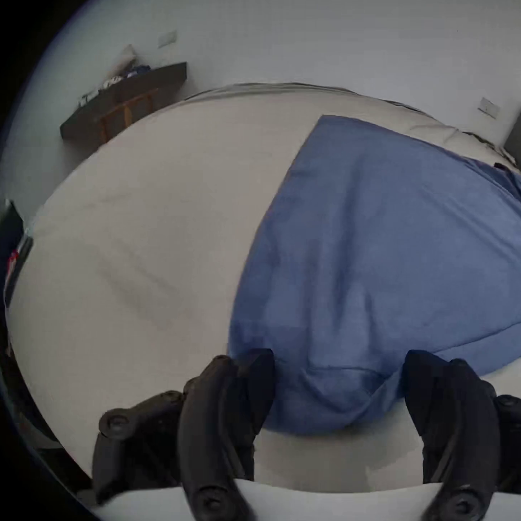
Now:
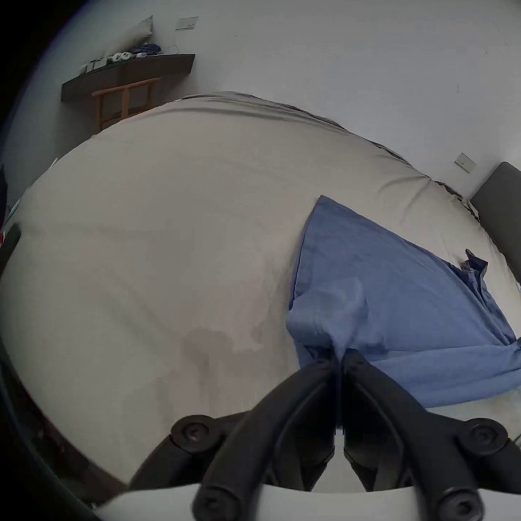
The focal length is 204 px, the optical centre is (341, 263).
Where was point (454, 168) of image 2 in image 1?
[479, 115]
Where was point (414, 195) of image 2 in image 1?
[446, 138]
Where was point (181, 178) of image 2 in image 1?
[185, 142]
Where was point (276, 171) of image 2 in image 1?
[291, 121]
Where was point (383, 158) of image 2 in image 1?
[404, 112]
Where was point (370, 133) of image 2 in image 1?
[384, 93]
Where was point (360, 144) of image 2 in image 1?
[377, 103]
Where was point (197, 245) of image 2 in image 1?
[199, 185]
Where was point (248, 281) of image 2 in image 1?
[263, 207]
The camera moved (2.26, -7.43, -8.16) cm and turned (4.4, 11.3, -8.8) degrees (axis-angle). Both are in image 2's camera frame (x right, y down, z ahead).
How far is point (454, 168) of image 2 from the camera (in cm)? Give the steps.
Match in image 1: (479, 115)
Lens distortion: too large to triangulate
Depth by eye ≈ 125.9 cm
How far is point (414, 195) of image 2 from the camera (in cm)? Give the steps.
Match in image 1: (446, 138)
Lens distortion: too large to triangulate
Depth by eye ≈ 78.2 cm
